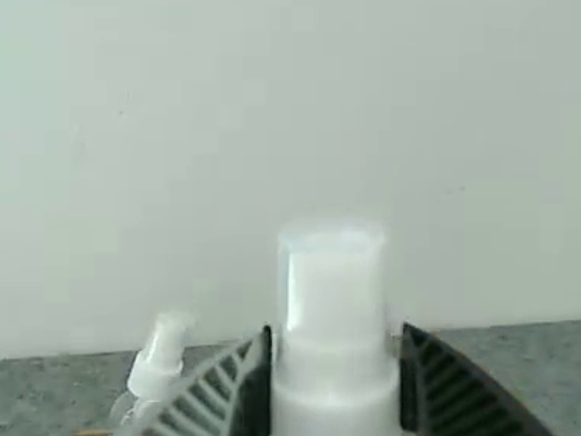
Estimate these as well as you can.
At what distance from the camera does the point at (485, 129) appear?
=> It's 55.5 centimeters away.
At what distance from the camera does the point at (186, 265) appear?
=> It's 54.7 centimeters away.
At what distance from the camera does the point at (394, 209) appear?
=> It's 57.2 centimeters away.
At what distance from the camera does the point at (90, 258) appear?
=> It's 52.5 centimeters away.
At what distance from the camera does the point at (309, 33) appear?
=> It's 48.3 centimeters away.
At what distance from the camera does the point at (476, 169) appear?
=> It's 57.3 centimeters away.
